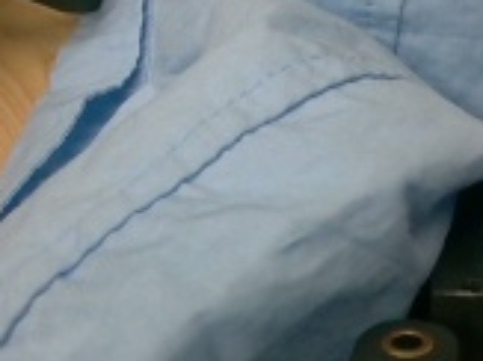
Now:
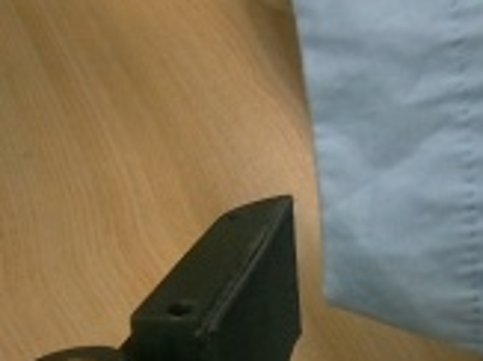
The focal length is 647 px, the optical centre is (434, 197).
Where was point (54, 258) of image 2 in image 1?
out of view
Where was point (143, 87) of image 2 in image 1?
out of view
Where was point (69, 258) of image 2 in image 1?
out of view
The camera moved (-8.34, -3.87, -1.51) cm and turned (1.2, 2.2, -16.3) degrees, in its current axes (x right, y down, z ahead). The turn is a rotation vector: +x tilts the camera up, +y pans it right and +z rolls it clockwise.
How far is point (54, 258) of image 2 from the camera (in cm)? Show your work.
Same point in image 1: out of view, so can't triangulate
Depth by eye ≈ 18.2 cm
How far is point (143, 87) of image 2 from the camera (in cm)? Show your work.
Same point in image 1: out of view, so can't triangulate
Depth by eye ≈ 22.0 cm
